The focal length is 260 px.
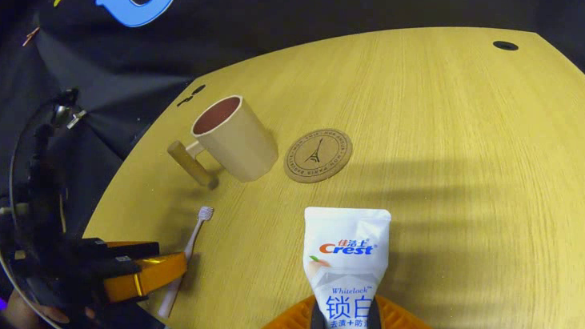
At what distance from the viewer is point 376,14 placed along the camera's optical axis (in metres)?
0.491

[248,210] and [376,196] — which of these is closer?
[376,196]

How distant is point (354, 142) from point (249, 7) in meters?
0.539

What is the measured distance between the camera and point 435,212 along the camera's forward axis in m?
0.199

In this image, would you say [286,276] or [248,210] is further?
[248,210]

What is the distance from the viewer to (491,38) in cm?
34.7

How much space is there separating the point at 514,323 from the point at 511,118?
25.9cm

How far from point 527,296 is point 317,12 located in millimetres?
703

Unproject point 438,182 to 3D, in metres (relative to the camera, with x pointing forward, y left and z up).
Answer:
(0.219, -0.141, -0.017)

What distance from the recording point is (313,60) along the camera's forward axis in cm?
53.8

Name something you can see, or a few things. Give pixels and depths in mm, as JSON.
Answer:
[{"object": "toothpaste", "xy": [344, 278], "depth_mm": 120}]

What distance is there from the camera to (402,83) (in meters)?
0.356

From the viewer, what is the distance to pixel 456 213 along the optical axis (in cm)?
18.8

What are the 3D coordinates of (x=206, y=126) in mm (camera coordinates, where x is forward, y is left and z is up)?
(316, 111, 56)

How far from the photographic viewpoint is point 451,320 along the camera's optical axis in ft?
0.419

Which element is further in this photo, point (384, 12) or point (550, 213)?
point (384, 12)

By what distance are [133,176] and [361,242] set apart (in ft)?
2.141

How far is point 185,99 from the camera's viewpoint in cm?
75.0
